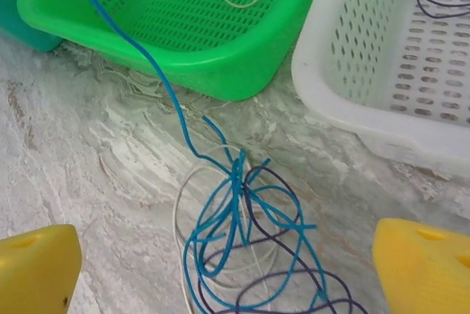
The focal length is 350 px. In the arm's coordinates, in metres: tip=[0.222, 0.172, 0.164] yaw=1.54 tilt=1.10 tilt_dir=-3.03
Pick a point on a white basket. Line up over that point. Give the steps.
White basket: pixel (407, 80)
Where the gripper would land: (295, 307)
Error right in the picture ≈ 0.105 m
Error up in the picture ≈ 0.143 m
Picture right, in the arm's axes = (cos(yaw), sin(yaw)) = (cos(1.54), sin(1.54)) = (0.031, 1.000)
Picture up, in the arm's axes = (-sin(yaw), cos(yaw)) = (-1.000, 0.031)
Move = error right · picture right + error up · picture up = 0.105 · (0.031, 1.000) + 0.143 · (-1.000, 0.031) = (-0.140, 0.109) m
New position = tip + move = (0.222, 0.172) + (-0.140, 0.109) = (0.082, 0.281) m
Distance to move = √((-0.140)² + 0.109²) = 0.177 m
Lined up before the move (within 0.02 m)? 0.177 ≥ 0.02, so no
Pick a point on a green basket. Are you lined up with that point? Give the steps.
Green basket: pixel (216, 49)
Where the gripper would land: (295, 307)
Error right in the picture ≈ -0.018 m
Error up in the picture ≈ 0.124 m
Picture right, in the arm's axes = (cos(yaw), sin(yaw)) = (cos(1.54), sin(1.54)) = (0.031, 1.000)
Picture up, in the arm's axes = (-sin(yaw), cos(yaw)) = (-1.000, 0.031)
Move = error right · picture right + error up · picture up = -0.018 · (0.031, 1.000) + 0.124 · (-1.000, 0.031) = (-0.125, -0.014) m
New position = tip + move = (0.222, 0.172) + (-0.125, -0.014) = (0.097, 0.158) m
Distance to move = √((-0.125)² + (-0.014)²) = 0.126 m
Lined up (within 0.02 m)? 0.126 ≥ 0.02, so no
